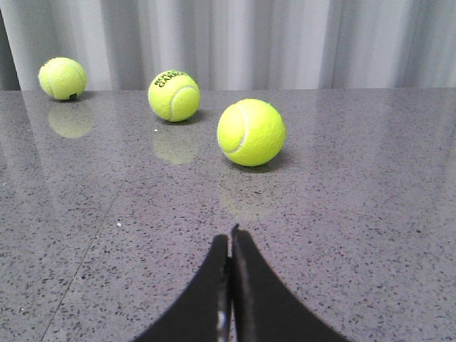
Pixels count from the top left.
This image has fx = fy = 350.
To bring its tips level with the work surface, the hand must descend seven centimetres.
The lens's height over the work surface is fifteen centimetres.
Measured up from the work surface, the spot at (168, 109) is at two centimetres.
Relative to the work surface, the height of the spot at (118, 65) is four centimetres.
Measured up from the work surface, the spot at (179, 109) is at two centimetres.
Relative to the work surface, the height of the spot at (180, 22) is eleven centimetres.
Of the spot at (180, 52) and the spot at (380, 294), the spot at (380, 294) is lower.
